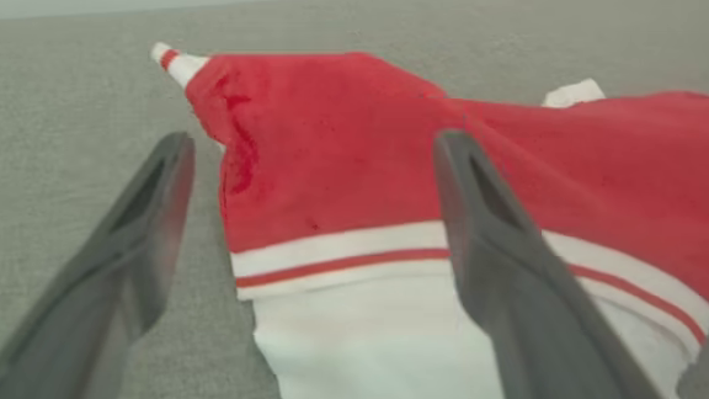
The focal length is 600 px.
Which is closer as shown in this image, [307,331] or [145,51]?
[307,331]

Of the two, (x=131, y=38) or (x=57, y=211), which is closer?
(x=57, y=211)

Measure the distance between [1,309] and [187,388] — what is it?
0.074 meters

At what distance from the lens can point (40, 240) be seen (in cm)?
22.7

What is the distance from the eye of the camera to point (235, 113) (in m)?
0.200

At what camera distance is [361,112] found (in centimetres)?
20.9

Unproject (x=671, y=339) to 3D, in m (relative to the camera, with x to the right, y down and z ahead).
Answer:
(0.096, 0.042, 0.194)

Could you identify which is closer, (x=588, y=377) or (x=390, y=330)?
(x=588, y=377)

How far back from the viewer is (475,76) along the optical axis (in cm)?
33.4

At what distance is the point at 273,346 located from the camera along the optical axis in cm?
20.4

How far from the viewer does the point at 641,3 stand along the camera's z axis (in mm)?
432

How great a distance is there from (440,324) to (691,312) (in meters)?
0.077

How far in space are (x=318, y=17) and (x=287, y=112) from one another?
196 millimetres

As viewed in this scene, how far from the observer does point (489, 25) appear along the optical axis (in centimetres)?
38.6

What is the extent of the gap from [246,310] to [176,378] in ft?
0.107

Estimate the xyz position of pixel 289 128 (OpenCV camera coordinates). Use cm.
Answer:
(-2.2, -2.4, 20.4)

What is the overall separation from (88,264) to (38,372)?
16 millimetres

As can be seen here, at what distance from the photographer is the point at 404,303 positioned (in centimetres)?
20.3

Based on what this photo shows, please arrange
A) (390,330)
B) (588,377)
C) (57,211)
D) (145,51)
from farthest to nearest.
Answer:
(145,51) > (57,211) > (390,330) > (588,377)

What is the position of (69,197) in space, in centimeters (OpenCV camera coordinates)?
(-11.9, 0.0, 24.3)

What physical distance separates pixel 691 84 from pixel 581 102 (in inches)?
4.92

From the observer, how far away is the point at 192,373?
19.8 centimetres

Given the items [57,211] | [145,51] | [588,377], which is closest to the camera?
[588,377]
